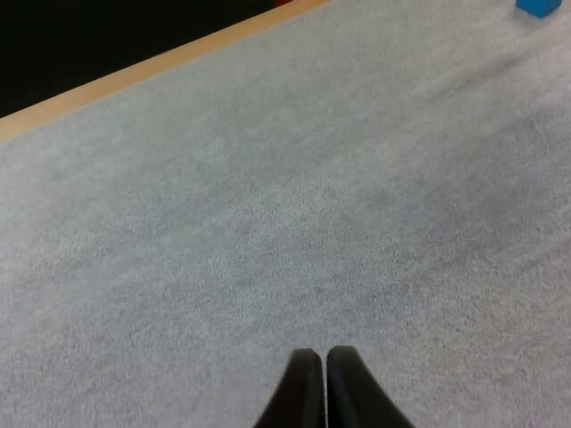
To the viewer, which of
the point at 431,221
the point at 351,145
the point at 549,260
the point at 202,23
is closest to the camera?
the point at 549,260

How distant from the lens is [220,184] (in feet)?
1.90

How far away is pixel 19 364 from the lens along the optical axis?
0.49m

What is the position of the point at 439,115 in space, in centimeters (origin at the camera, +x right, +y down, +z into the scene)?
(15.6, -11.8, 59.6)

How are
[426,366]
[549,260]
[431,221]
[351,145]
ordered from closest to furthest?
[426,366] → [549,260] → [431,221] → [351,145]

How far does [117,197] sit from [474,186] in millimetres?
369

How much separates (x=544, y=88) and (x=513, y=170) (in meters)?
0.12

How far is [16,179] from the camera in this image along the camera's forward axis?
616mm

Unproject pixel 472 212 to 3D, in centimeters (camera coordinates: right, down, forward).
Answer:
(16.8, -1.1, 52.2)

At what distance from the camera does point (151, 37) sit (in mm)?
744

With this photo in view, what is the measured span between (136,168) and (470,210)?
35.6 cm

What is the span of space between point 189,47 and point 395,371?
0.49 metres

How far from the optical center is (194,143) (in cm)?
61.6

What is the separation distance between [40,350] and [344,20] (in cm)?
52.4

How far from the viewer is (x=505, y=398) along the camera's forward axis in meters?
0.42

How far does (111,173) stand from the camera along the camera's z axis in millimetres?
604

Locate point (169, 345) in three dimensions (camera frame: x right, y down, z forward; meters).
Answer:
(-0.112, 0.107, 0.480)

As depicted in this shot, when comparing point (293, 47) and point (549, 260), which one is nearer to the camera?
point (549, 260)

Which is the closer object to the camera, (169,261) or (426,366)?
(426,366)

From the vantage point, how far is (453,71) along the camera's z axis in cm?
63.1

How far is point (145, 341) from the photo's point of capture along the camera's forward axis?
1.591 feet

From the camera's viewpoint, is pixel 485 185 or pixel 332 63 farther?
pixel 332 63

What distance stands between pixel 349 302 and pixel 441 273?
8.7cm
